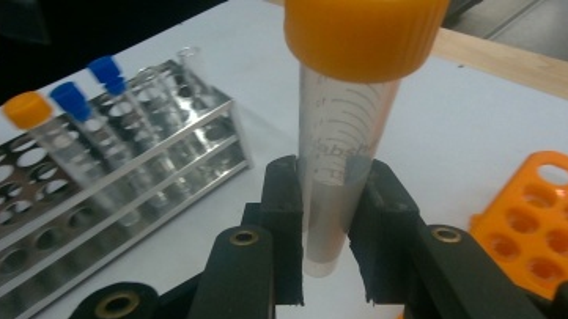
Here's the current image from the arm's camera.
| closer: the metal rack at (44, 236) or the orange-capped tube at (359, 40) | orange-capped tube |
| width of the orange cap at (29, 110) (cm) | 1.9 |
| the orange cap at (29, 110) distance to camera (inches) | 7.1 |
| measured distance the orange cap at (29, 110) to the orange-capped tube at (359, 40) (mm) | 203 |
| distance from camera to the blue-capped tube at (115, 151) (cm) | 23.3 |
